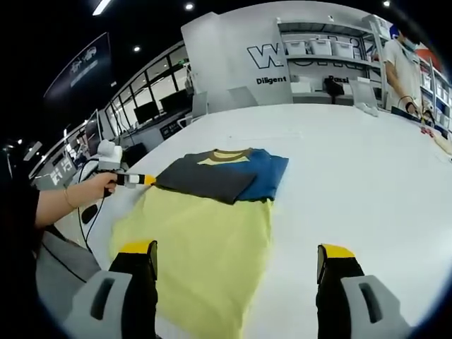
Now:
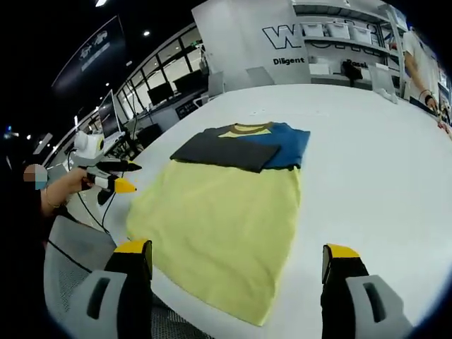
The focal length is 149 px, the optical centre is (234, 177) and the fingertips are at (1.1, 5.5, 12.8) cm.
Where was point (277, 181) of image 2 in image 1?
[249, 214]
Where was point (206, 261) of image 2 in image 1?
[181, 292]
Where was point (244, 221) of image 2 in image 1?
[217, 255]
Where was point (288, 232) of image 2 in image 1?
[258, 268]
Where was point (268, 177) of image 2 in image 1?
[242, 209]
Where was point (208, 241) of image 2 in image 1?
[183, 273]
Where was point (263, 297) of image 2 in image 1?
[231, 327]
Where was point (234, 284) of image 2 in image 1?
[206, 315]
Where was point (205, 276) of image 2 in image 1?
[179, 304]
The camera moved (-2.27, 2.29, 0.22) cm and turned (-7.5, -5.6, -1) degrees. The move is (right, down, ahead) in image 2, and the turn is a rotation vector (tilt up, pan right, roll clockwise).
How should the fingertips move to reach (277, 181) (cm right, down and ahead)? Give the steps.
In image 1: (249, 214)
Lens distortion: small
Corrected for the turn = (249, 214) rotated by (7.5, 5.6, 1) degrees = (263, 195)
Parallax in x = 263 - 277 = -14 px
Pixels from centre = 263 - 234 = 29 px
Depth = (focal length · move right - pixels from centre · move ahead) / parallax = (149 · (-2.27) - 29 · 0.22) / (-14) = (-338.23 - 6.38) / (-14) = -344.61 / (-14) = 24.6 cm
Right of the camera ≈ 7.3 cm
Down from the camera ≈ 0.8 cm
Offset = (right, down, depth) - fingertips = (7.3, 0.8, 24.6) - (1.1, 5.5, 12.8) = (6.2, -4.7, 11.8) cm
Would closing now pinch that exact spot? no
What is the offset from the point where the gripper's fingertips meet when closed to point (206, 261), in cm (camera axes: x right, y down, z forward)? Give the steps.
In image 1: (181, 292)
Lens distortion: too large to triangulate
Depth ≈ 17.3 cm
Right of the camera ≈ -3.7 cm
Down from the camera ≈ 11.2 cm
Offset = (right, down, depth) - fingertips = (-3.7, 11.2, 17.3) - (1.1, 5.5, 12.8) = (-4.8, 5.7, 4.5) cm
Would closing now pinch that exact spot? no
